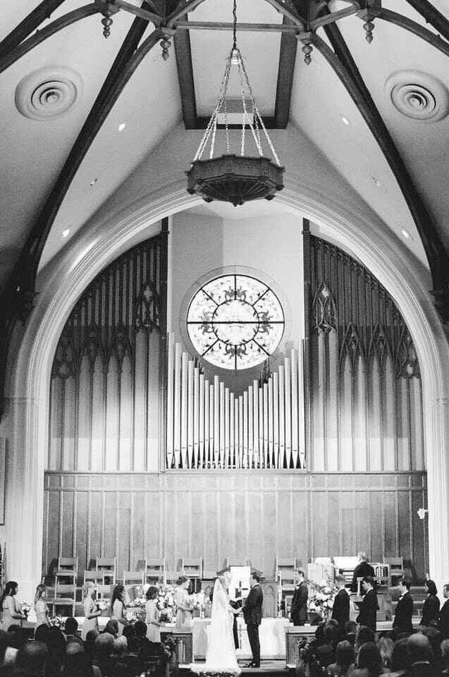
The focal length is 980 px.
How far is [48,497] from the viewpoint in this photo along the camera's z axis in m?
18.7

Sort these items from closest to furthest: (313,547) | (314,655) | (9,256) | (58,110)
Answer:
(314,655), (58,110), (9,256), (313,547)

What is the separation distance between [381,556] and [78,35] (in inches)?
437

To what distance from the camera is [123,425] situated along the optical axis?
1908 centimetres

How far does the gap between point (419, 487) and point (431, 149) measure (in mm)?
7498

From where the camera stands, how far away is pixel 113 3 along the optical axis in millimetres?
10836

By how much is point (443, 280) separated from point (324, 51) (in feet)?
15.3

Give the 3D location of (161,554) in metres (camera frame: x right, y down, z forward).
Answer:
(-1.17, 4.05, 18.41)

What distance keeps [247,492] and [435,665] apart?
1285cm

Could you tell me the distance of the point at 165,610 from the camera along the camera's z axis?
1386cm

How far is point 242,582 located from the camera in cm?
1685

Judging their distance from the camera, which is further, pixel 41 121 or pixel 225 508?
pixel 225 508

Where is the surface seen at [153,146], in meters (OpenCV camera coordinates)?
(-1.20, -3.25, 16.54)

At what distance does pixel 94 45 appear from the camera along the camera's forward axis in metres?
12.4

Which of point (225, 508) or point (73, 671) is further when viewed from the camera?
point (225, 508)

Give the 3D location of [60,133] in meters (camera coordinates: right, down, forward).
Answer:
(-2.26, -2.83, 13.51)

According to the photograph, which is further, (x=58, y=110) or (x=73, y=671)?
(x=58, y=110)

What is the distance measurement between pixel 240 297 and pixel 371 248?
4080mm

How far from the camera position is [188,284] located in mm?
19982

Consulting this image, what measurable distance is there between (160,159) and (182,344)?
441 cm

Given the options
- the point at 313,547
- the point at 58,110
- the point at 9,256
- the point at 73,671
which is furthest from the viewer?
the point at 313,547

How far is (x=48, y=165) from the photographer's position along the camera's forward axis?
1405cm

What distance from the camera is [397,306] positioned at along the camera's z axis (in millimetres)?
18412
